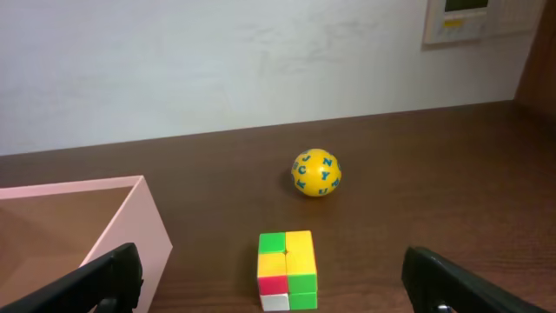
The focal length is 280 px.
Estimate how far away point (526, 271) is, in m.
0.27
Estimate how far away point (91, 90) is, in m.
0.57
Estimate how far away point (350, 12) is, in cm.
52.6
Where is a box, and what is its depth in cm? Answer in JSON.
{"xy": [68, 221], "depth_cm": 30.9}
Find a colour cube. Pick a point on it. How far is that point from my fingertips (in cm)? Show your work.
Where the fingertips would meet: pixel (274, 259), depth ≈ 9.5 cm
Colour cube: pixel (287, 269), depth ≈ 23.4 cm
Ahead = object depth − fingertip depth = 23.4 − 9.5 = 13.9 cm
Right of the fingertips ≈ 1.0 cm
Down from the fingertips ≈ 5.9 cm
Straight-line distance = √(ahead² + right² + down²) = √(13.9² + 1.0² + 5.9²) = 15.1 cm
